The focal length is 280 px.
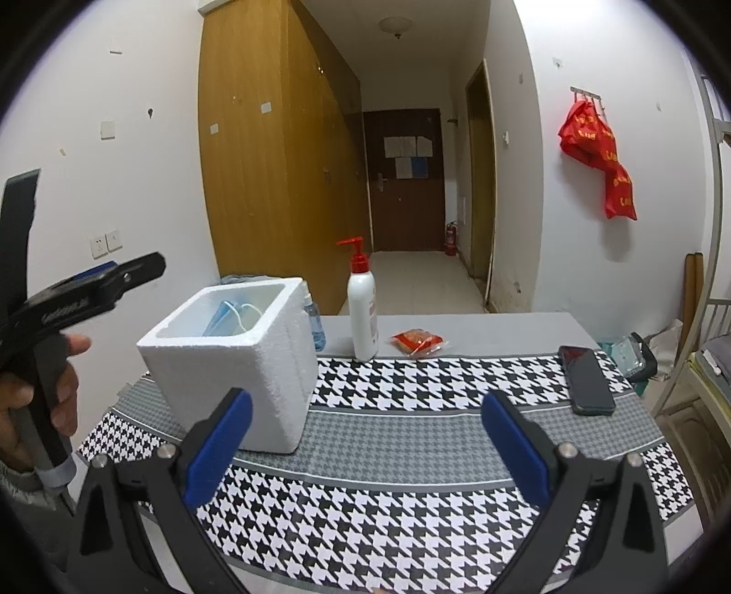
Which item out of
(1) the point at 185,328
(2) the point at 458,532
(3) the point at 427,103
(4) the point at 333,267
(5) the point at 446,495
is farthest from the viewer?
(3) the point at 427,103

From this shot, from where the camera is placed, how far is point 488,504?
0.709ft

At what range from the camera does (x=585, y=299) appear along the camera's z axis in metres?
1.207

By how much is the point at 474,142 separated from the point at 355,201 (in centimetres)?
144.2

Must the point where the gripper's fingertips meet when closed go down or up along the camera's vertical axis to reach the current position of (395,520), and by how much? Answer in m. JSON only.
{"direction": "down", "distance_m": 0.170}

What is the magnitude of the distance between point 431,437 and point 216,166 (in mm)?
1725

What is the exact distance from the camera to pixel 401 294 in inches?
103.32

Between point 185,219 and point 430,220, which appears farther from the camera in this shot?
point 430,220

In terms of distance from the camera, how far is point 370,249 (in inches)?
152.16

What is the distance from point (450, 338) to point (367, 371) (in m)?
0.175

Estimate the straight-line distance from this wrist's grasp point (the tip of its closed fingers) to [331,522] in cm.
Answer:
20.0

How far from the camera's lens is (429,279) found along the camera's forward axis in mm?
2919

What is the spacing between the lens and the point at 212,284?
1.583 m

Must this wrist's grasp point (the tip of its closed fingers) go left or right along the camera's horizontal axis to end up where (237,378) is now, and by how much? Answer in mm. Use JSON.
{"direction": "left", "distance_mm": 127}

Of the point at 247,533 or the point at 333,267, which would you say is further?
the point at 333,267

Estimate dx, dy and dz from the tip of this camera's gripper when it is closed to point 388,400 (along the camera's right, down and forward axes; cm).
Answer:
(3.0, 9.0, 25.3)

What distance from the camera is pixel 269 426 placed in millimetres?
276

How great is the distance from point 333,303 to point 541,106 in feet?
6.408

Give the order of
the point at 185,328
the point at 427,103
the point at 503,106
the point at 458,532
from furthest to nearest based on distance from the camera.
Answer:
1. the point at 427,103
2. the point at 503,106
3. the point at 185,328
4. the point at 458,532

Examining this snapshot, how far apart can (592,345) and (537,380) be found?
0.635 feet

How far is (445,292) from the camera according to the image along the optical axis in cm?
261.6

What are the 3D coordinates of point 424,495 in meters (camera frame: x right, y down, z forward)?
(0.061, 0.192, 0.242)

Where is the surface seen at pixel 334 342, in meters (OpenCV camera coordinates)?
(-0.061, 0.061, 0.529)

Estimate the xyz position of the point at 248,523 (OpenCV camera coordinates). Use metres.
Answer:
(-0.124, 0.224, 0.211)

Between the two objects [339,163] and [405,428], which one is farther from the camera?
[339,163]

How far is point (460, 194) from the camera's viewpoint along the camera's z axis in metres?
3.185

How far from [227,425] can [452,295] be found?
101.36 inches
